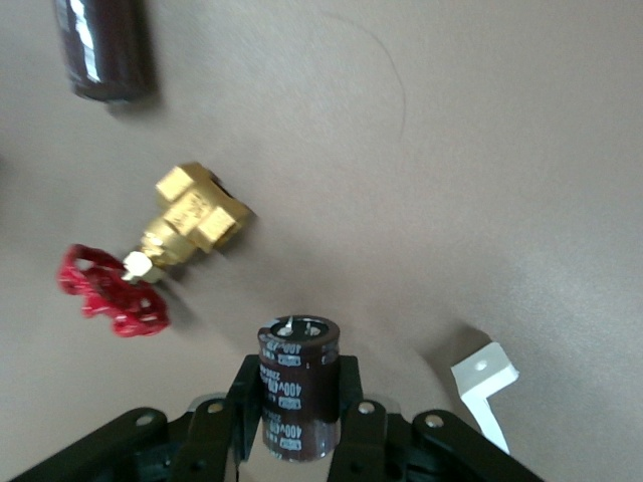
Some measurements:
**Please work out how wide the electrolytic capacitor is. Report lengths in cm. Leave out the unit.**
2.7

**Please, the length of the electrolytic capacitor in cm? Leave out the unit.**
5.1

**Of the brass valve and the electrolytic capacitor, which lies nearer to the camera?**
electrolytic capacitor

